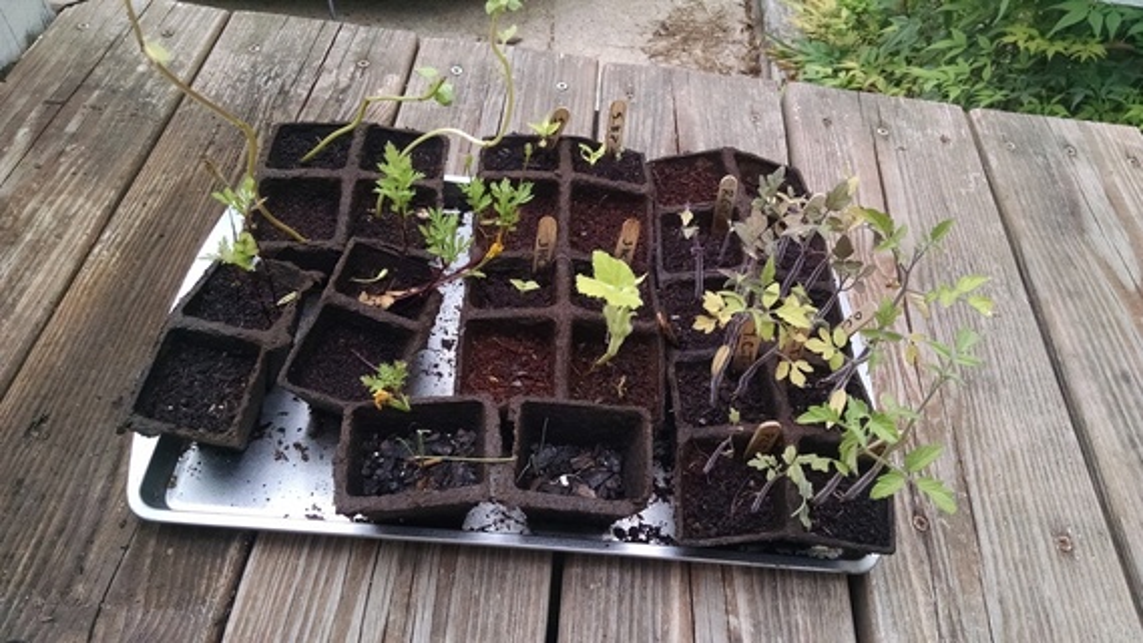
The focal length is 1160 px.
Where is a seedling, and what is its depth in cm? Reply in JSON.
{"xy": [613, 298], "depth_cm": 48.8}
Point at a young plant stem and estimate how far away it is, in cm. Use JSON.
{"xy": [362, 115], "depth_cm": 61.8}
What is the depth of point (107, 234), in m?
0.642
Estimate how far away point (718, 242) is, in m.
0.631
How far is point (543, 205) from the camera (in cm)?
64.6
